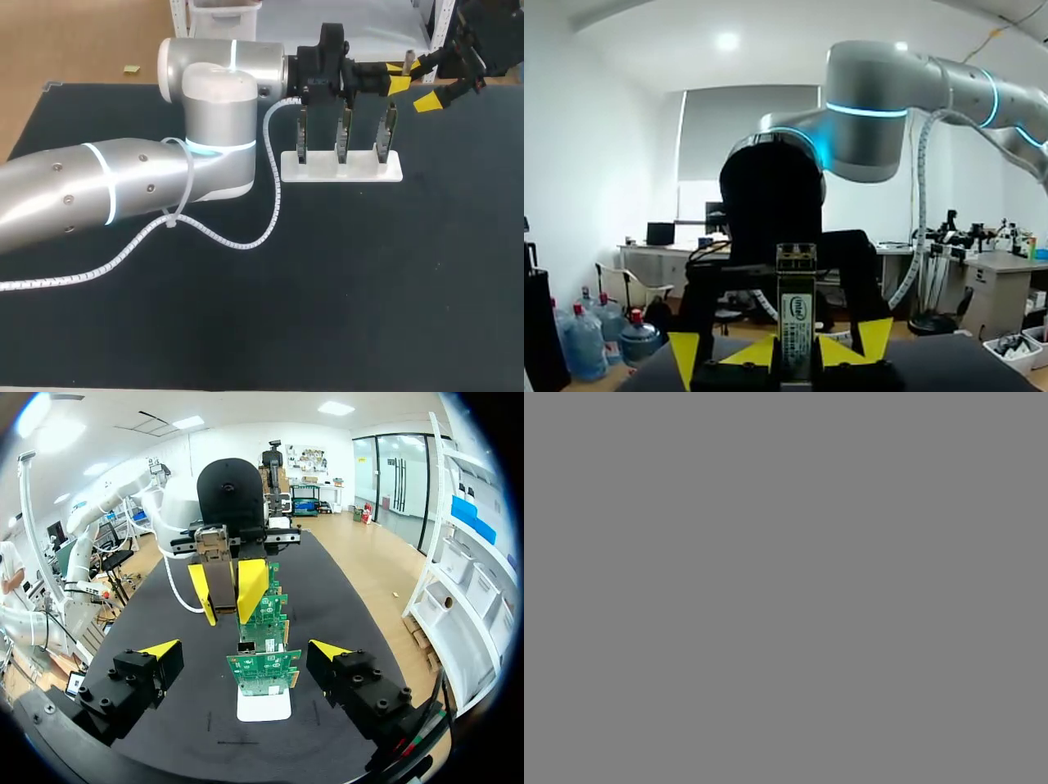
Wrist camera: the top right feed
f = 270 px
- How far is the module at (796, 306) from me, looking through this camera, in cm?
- Estimated at 9.9 centimetres.
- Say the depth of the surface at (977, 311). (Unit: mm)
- Maybe 1440 millimetres.
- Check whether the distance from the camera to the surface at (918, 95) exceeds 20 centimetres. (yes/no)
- yes
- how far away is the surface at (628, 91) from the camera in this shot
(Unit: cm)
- Somewhere near 239.8 centimetres.
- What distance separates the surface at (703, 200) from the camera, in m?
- 3.021 metres or so.
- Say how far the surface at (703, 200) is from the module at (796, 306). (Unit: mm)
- Best guess: 3067 millimetres.
